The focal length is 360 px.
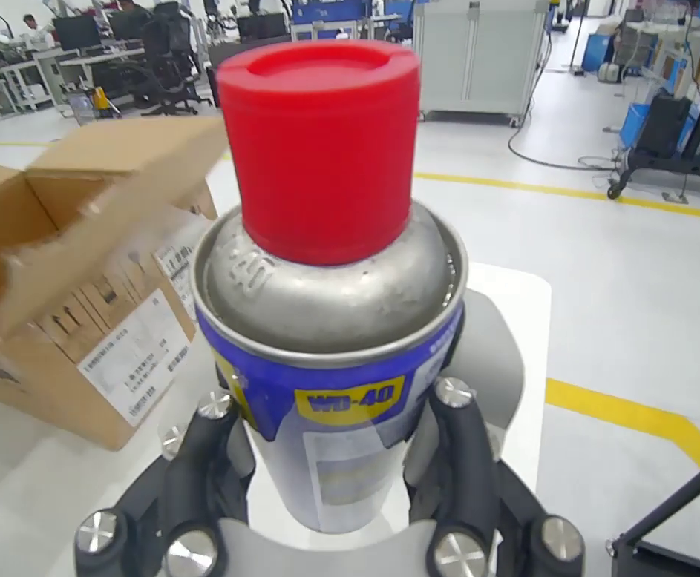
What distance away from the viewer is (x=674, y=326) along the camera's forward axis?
1384mm

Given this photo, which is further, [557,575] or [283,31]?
[283,31]

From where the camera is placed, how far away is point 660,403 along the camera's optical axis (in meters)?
1.113

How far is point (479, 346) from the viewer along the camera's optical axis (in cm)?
9.5

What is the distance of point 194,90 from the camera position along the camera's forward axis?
4433mm

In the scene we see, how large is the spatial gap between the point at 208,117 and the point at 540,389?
492 mm

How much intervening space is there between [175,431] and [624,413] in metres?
1.416

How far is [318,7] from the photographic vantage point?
335.7 centimetres

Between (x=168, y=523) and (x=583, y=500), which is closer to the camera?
(x=168, y=523)

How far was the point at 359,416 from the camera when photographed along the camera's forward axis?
0.078 meters

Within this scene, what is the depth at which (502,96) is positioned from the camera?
11.311ft

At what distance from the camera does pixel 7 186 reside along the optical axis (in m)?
0.427

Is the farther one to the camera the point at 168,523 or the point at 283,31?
the point at 283,31

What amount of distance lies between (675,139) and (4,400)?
3.304 meters

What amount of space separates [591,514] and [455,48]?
12.489 ft

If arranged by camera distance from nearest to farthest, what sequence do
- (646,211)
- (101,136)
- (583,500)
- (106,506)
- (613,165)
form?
1. (106,506)
2. (101,136)
3. (583,500)
4. (646,211)
5. (613,165)

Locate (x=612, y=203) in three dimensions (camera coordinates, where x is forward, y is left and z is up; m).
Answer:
(2.243, -1.658, 0.546)

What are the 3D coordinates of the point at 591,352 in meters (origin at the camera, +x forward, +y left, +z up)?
(1.297, -0.898, -0.237)

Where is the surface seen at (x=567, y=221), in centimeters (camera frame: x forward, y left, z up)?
(208.2, -126.1, 39.7)

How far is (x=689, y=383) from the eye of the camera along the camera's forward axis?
1166 millimetres

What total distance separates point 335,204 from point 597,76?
7.192 m

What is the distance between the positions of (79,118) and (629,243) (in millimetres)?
5518

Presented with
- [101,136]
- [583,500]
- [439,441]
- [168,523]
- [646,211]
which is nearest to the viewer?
[168,523]
